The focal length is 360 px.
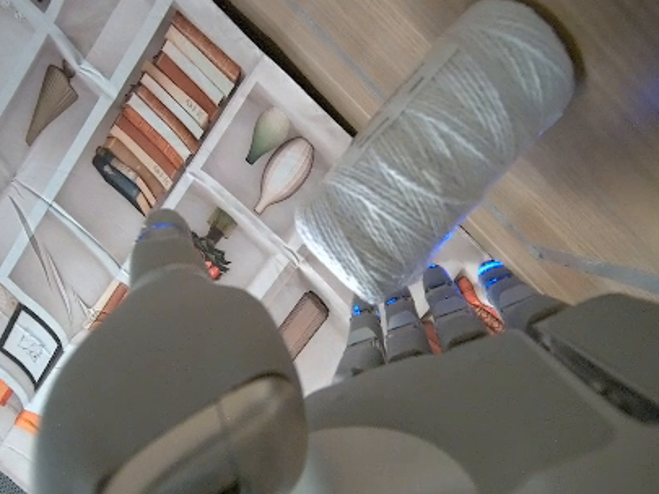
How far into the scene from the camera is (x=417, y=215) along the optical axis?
0.128 metres

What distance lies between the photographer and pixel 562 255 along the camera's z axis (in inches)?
11.09

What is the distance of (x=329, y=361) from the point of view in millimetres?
563

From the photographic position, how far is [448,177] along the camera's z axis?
126 mm

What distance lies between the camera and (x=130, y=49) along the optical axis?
529 mm

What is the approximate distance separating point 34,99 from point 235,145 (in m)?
0.334

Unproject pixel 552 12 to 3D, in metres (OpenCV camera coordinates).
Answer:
(0.069, -0.067, 0.119)

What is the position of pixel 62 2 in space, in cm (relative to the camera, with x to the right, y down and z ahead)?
(-40.4, -33.9, 54.1)

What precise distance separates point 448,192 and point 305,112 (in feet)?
1.434

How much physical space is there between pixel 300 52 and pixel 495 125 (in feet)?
1.199

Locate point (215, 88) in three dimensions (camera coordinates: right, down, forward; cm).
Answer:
(-16.6, -21.0, 52.4)

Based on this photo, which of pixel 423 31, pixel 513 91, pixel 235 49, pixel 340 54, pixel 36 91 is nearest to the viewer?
pixel 513 91

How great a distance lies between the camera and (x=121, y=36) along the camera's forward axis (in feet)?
1.725

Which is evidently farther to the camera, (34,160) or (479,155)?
(34,160)

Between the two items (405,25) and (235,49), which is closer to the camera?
(405,25)

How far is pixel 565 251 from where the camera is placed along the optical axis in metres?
0.270

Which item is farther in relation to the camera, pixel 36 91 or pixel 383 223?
pixel 36 91

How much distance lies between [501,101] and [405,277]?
62 mm

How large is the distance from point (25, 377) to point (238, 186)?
0.502 m

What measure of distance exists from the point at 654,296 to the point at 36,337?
79.8 centimetres

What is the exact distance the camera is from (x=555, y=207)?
226mm

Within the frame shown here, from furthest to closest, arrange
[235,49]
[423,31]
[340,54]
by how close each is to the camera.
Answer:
[235,49] > [340,54] > [423,31]

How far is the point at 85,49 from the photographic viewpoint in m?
0.532
